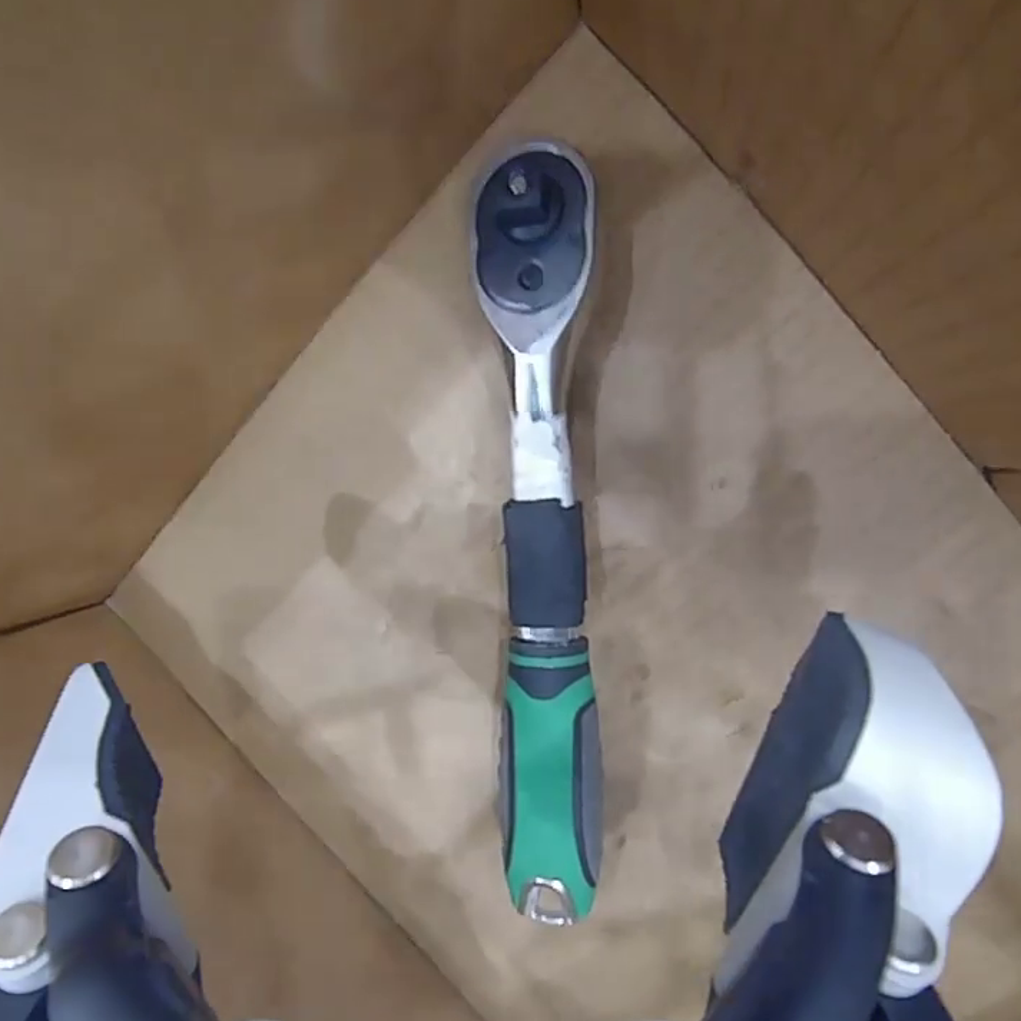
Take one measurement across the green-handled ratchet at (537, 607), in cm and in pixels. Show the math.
Real size ≈ 20.2 cm
Edges: (532, 142), (541, 921)
Size in the image = √((541 − 532)² + (921 − 142)²) = 779 px
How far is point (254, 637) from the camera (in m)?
0.235
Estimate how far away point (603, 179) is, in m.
0.181
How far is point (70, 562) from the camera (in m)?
0.207
